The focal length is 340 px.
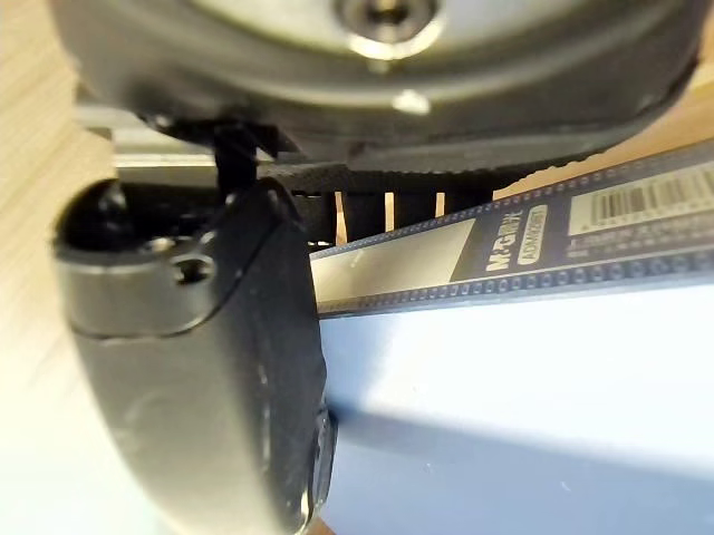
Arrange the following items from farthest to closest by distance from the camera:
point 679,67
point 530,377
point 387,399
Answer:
point 387,399, point 530,377, point 679,67

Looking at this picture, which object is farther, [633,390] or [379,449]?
[379,449]

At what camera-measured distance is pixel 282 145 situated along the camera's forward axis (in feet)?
0.178

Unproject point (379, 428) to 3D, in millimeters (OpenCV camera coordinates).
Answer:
(5, 42, 92)

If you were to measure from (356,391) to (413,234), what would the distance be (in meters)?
0.046

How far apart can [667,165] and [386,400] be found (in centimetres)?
7.8

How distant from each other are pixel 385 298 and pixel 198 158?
0.047 meters

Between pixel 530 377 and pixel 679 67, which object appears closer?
pixel 679 67

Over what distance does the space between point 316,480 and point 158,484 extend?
0.112ft

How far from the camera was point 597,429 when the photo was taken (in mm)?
64

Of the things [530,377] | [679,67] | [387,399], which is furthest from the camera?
[387,399]

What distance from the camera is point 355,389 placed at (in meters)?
0.089

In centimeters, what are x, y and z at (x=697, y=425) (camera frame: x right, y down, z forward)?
(5.6, 2.5, 5.4)

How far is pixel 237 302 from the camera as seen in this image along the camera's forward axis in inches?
1.95

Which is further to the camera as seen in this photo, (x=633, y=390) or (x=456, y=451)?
(x=456, y=451)

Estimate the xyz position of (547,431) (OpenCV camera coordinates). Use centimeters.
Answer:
(3.8, 3.2, 6.9)

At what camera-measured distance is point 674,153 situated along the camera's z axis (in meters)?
0.066

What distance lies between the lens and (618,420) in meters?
0.061

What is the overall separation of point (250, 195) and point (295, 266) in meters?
0.017

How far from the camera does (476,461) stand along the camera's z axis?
0.269 ft

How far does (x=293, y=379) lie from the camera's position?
6.6 cm

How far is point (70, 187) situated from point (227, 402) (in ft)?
0.943

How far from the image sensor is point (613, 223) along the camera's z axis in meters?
0.061
